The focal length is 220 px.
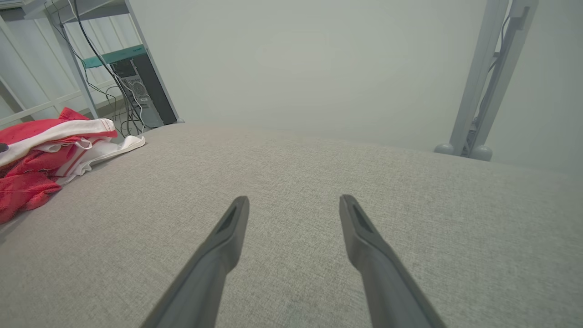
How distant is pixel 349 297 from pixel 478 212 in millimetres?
141

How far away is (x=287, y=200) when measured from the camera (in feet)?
0.757

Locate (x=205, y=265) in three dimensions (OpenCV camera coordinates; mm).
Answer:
(-26, 26, 70)

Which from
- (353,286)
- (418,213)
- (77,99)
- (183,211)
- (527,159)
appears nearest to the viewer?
(353,286)

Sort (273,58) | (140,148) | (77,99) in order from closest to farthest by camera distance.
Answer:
(140,148) → (273,58) → (77,99)

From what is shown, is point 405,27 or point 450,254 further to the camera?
point 405,27

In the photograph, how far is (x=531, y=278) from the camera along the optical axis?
13.8cm

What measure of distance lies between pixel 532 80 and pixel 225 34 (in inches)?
28.10

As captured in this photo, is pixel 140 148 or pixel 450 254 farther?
pixel 140 148

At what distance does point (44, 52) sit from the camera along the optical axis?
1.749 meters

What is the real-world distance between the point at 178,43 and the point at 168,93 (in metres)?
0.231

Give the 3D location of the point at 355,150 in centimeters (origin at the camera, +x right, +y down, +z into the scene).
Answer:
(9.1, -4.4, 31.5)

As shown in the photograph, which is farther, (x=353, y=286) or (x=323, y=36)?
(x=323, y=36)

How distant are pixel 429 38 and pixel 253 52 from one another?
42.8 cm

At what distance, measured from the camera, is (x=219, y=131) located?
448mm

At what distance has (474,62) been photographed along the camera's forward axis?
41.5 cm

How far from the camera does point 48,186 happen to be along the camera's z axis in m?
0.322

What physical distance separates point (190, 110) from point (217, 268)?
961 mm

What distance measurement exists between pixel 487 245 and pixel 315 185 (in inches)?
5.98

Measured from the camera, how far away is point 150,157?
1.224ft

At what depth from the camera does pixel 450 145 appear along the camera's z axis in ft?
1.708

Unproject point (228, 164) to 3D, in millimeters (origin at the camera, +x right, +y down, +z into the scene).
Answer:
(-86, -24, 313)

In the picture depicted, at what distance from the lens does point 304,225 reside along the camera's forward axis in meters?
0.200
